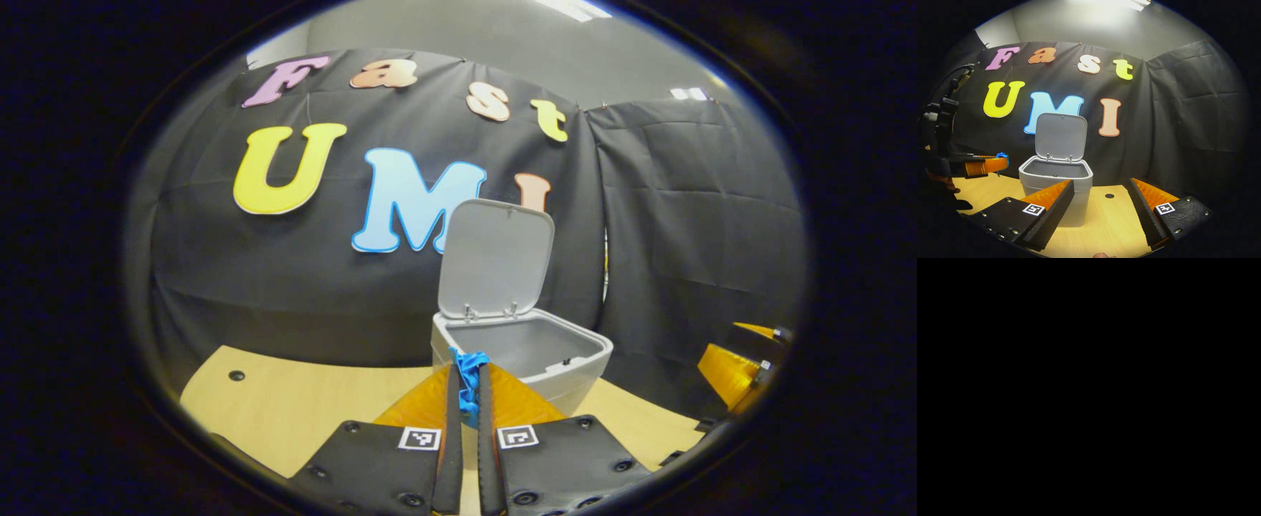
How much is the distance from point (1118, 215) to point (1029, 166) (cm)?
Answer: 44 centimeters
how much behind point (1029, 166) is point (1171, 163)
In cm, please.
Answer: 33 centimeters
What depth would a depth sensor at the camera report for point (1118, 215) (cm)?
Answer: 35 centimeters
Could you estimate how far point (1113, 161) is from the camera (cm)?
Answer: 77 centimeters
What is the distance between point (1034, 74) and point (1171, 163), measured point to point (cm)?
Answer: 123 centimeters
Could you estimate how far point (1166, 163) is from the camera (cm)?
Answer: 67 centimeters
